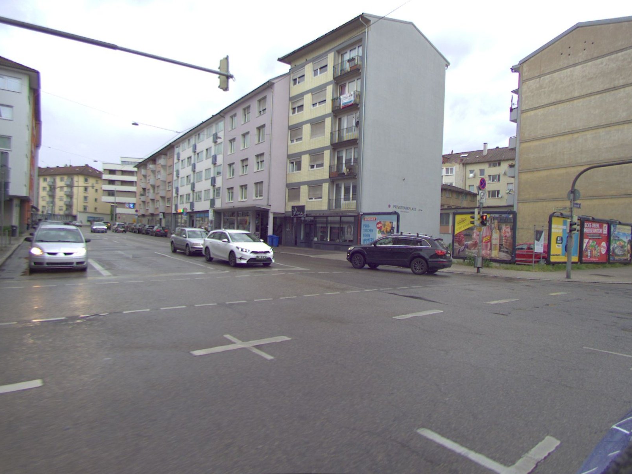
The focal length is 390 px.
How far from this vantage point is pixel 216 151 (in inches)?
1976

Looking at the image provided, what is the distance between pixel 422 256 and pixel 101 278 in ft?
41.1

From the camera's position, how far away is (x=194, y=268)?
15653mm

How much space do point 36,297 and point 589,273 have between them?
2409 centimetres

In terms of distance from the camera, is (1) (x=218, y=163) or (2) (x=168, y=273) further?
(1) (x=218, y=163)

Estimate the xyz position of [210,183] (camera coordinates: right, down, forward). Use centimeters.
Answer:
(-1405, -678, 5173)

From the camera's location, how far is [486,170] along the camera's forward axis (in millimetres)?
74537

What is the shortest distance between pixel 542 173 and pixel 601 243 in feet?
40.1

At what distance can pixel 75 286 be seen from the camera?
412 inches

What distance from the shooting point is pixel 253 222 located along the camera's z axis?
41.3 meters

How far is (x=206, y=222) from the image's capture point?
53639 millimetres

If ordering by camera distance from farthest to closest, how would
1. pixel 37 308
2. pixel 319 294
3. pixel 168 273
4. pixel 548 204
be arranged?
1. pixel 548 204
2. pixel 168 273
3. pixel 319 294
4. pixel 37 308

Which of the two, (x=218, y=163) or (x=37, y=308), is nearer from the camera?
(x=37, y=308)

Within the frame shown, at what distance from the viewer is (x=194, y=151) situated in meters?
56.9

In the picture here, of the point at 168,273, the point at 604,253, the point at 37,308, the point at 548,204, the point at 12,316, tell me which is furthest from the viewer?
the point at 548,204

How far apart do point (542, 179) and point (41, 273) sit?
126 feet

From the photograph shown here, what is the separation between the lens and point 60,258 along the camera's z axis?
12.6 m

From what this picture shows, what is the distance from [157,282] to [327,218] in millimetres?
23044

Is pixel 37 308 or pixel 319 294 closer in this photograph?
pixel 37 308

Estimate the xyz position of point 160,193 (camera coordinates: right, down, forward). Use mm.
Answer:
(-28094, -7514, 70185)

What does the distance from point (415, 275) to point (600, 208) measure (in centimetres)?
2499

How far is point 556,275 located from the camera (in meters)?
19.4

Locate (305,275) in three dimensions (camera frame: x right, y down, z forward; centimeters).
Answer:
(-40, 135, 1444)
